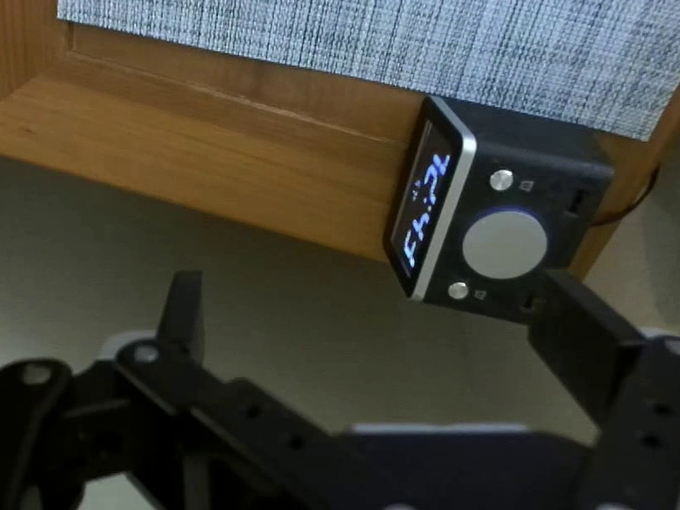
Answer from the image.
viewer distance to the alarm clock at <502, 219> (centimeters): 29
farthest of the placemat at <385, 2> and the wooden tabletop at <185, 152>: wooden tabletop
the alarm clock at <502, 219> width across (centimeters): 10
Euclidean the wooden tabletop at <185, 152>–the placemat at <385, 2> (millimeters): 145
